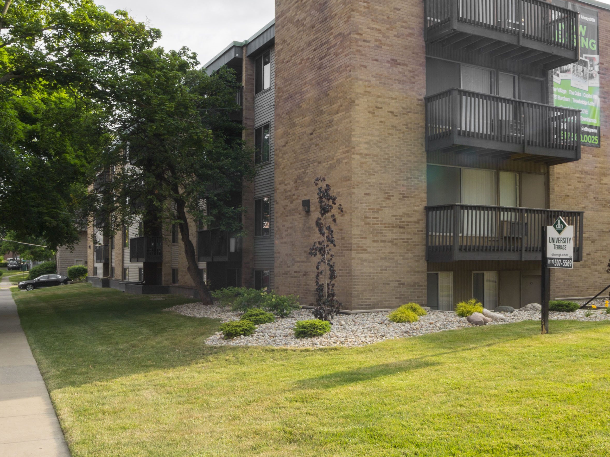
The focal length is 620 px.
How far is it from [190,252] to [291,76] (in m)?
7.29

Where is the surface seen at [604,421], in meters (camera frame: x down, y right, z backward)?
(1.87, 2.89, -5.71)

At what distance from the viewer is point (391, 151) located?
52.5 feet

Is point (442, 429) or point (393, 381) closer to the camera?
point (442, 429)

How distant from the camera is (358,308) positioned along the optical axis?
1549 cm

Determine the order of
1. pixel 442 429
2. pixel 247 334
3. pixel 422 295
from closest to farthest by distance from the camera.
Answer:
pixel 442 429, pixel 247 334, pixel 422 295

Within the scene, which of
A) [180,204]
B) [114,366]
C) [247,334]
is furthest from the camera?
[180,204]

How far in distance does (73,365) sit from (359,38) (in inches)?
392

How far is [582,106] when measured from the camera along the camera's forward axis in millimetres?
19133

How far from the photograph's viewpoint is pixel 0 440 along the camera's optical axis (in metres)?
6.98

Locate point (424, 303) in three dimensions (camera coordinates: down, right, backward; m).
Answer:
(2.00, 3.19, -16.27)

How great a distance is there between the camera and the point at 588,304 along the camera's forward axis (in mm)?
15841

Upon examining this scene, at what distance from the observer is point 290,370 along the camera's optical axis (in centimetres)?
957

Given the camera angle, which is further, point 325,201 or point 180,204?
point 180,204

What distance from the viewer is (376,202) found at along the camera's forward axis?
15.8 metres

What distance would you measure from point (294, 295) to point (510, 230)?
20.5 ft

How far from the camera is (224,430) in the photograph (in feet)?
21.5

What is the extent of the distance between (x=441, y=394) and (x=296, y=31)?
46.1ft

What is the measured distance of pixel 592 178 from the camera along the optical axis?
63.0 ft

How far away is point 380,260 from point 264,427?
9559mm

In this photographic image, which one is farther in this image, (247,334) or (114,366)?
(247,334)

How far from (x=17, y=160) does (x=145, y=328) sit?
24.2 feet

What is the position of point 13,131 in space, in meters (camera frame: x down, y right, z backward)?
(-3.32, -9.72, -22.32)
